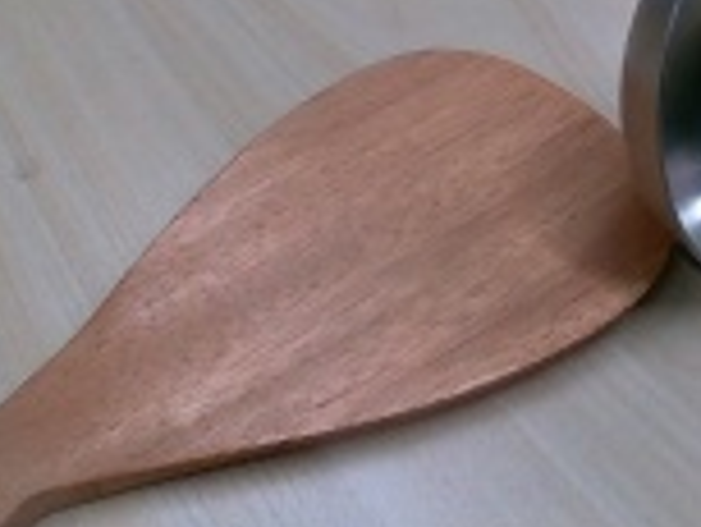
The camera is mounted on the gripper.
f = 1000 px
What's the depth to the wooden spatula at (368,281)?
Somewhere near 18 centimeters.

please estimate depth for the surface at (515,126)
20 centimeters.

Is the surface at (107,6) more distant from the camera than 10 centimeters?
yes

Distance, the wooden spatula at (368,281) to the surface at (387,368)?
Roughly 2 centimeters in a straight line.

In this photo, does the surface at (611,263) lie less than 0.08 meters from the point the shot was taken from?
no

